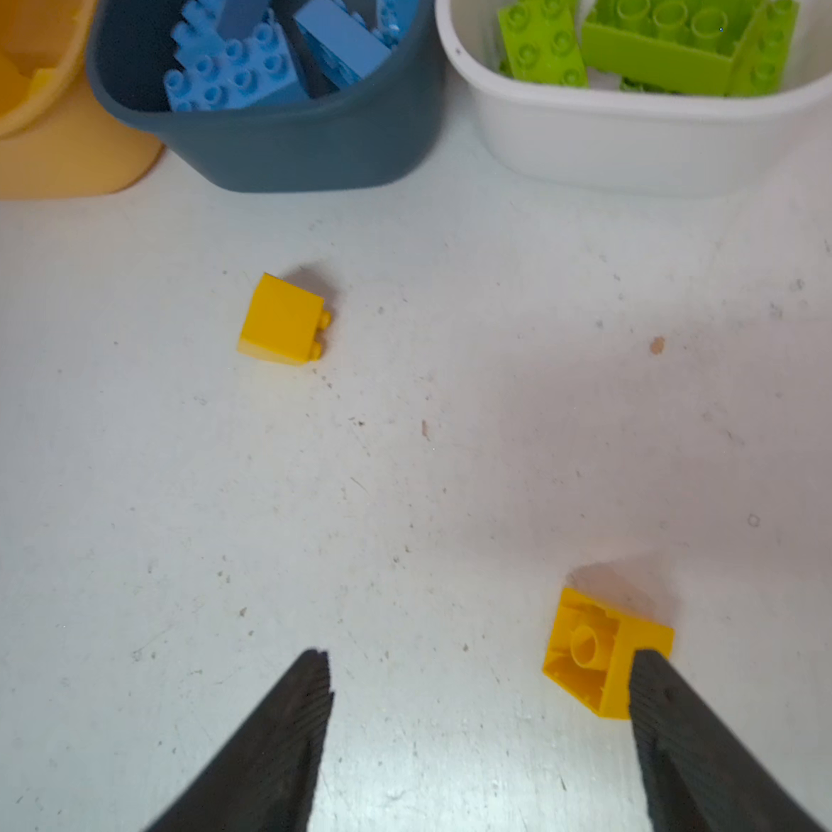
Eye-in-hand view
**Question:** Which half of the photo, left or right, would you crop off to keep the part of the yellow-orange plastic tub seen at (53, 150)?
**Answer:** Right

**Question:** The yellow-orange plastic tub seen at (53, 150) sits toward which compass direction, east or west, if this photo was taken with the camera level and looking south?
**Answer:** East

